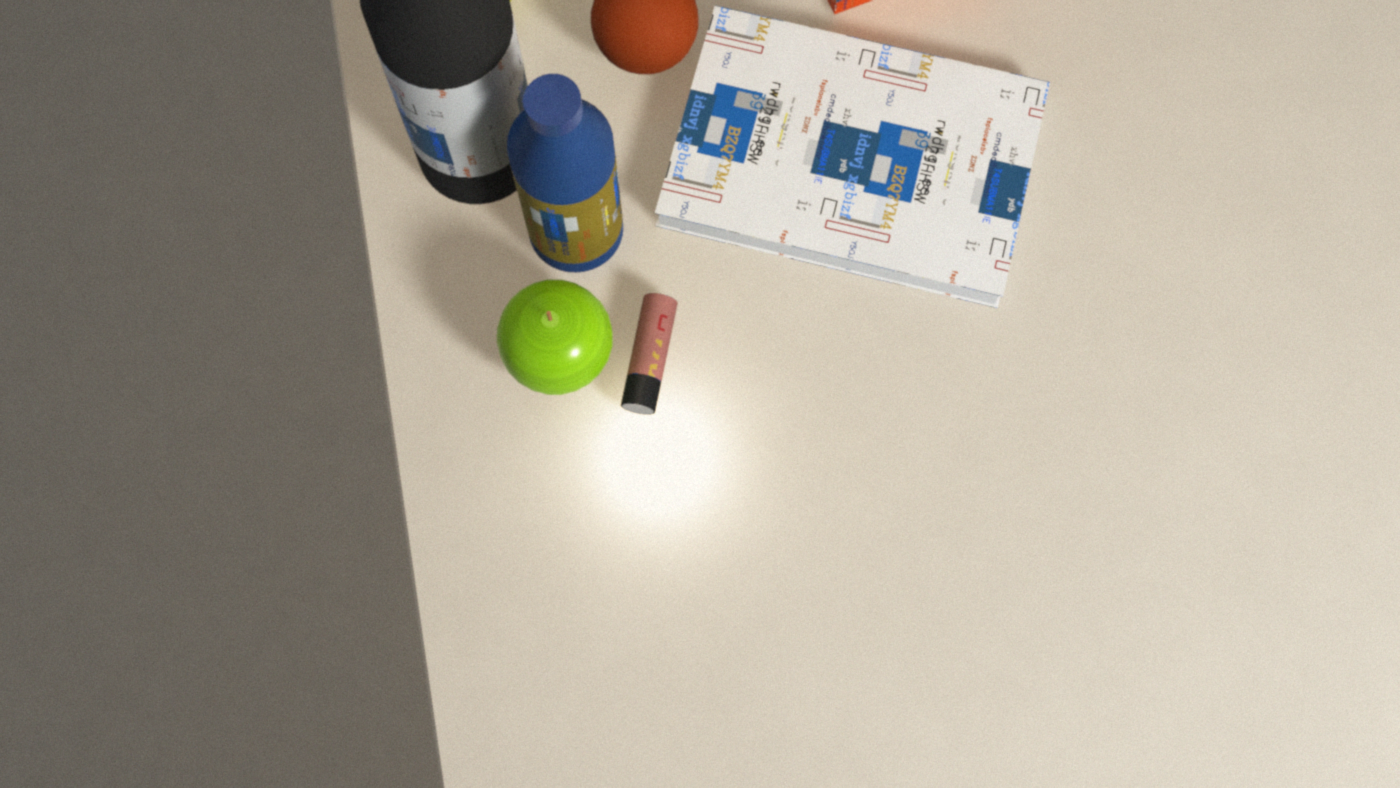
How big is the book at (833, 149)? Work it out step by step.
Actual size ~ 21.3 cm
Edge pixels: (683, 114), (1024, 195)
Size in pixels = sqrt((1024 - 683)**2 + (195 - 114)**2) = 350 px
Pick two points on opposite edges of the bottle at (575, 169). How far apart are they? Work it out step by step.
Actual size ~ 5.5 cm
Edge pixels: (516, 185), (615, 160)
Size in pixels = sqrt((615 - 516)**2 + (185 - 160)**2) = 102 px
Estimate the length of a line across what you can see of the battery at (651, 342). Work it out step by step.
Actual size ~ 7.4 cm
Edge pixels: (636, 413), (662, 294)
Size in pixels = sqrt((662 - 636)**2 + (413 - 294)**2) = 122 px
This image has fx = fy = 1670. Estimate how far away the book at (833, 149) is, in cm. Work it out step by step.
Distance = focal length * actual size / size in pixels = 1670 * 21.3 / 350 = 101.6 cm
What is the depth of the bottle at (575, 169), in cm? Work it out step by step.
Distance = focal length * actual size / size in pixels = 1670 * 5.5 / 102 = 90.0 cm
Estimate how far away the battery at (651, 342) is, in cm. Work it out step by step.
Distance = focal length * actual size / size in pixels = 1670 * 7.4 / 122 = 101.3 cm
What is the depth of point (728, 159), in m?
1.016
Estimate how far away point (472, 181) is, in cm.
99.8
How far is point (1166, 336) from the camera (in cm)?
100.4
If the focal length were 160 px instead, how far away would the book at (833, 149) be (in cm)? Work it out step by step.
Distance = focal length * actual size / size in pixels = 160 * 21.3 / 350 = 9.7 cm
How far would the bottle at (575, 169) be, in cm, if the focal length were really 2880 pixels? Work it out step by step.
Distance = focal length * actual size / size in pixels = 2880 * 5.5 / 102 = 155.3 cm
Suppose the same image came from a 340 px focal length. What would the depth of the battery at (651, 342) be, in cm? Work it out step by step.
Distance = focal length * actual size / size in pixels = 340 * 7.4 / 122 = 20.6 cm
